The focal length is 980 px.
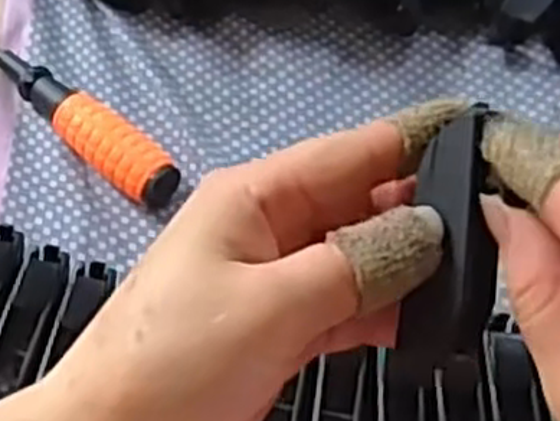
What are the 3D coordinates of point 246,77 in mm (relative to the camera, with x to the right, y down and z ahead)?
(-14, -56, 410)

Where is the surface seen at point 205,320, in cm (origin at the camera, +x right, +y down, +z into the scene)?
(-1.8, 2.6, 23.4)

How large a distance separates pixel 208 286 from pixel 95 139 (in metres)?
0.152

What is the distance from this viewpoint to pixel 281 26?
0.424 m

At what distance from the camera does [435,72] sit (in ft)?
1.368

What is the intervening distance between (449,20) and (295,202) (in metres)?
0.194

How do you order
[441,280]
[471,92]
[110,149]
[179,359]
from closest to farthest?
[179,359]
[441,280]
[110,149]
[471,92]

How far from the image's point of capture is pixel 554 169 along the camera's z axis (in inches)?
9.38

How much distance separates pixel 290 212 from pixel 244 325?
0.039 meters

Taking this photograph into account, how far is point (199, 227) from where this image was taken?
25.1 centimetres

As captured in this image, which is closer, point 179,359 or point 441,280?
point 179,359

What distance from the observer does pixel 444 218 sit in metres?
0.260

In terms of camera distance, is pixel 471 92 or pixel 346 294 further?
pixel 471 92

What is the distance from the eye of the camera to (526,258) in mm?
250

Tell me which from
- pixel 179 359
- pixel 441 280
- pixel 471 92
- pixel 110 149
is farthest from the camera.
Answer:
pixel 471 92

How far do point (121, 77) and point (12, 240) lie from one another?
0.292ft

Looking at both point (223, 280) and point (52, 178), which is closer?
point (223, 280)

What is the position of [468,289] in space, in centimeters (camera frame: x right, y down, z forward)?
(4.8, 2.0, 26.1)

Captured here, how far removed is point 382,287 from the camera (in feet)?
0.826

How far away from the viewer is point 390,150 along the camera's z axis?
0.266 meters

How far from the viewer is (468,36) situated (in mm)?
425

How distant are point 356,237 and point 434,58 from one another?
0.185 m

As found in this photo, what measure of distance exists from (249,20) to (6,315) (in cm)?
16.9
